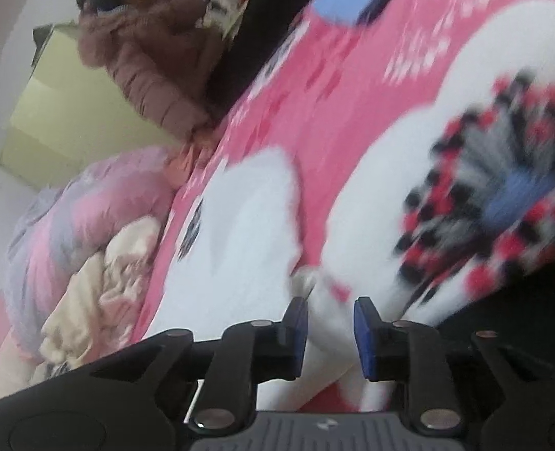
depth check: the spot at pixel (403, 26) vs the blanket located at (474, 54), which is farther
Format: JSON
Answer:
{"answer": "spot at pixel (403, 26)"}
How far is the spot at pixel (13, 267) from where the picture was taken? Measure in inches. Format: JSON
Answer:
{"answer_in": 45.4}
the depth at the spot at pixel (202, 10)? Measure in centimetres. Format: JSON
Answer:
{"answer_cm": 113.6}
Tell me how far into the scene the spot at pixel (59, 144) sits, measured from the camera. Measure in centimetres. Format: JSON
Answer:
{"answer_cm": 225.1}
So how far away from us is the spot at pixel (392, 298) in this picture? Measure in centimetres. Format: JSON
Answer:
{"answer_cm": 16.6}
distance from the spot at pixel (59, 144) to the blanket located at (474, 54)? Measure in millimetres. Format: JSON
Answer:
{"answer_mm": 2644}
